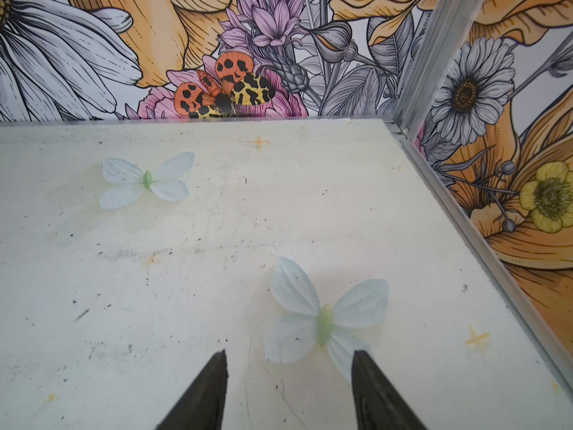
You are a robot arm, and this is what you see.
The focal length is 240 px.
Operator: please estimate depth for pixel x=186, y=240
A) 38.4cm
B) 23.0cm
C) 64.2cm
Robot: B)
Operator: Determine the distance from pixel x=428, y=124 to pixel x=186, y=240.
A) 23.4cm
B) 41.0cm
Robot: B)
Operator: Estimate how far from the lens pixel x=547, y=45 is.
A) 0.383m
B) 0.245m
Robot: B)
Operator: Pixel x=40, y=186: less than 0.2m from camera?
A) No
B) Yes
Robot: A)
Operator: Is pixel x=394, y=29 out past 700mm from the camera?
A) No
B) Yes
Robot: A)
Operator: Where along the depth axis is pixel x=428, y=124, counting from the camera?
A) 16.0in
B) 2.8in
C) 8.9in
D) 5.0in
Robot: A)
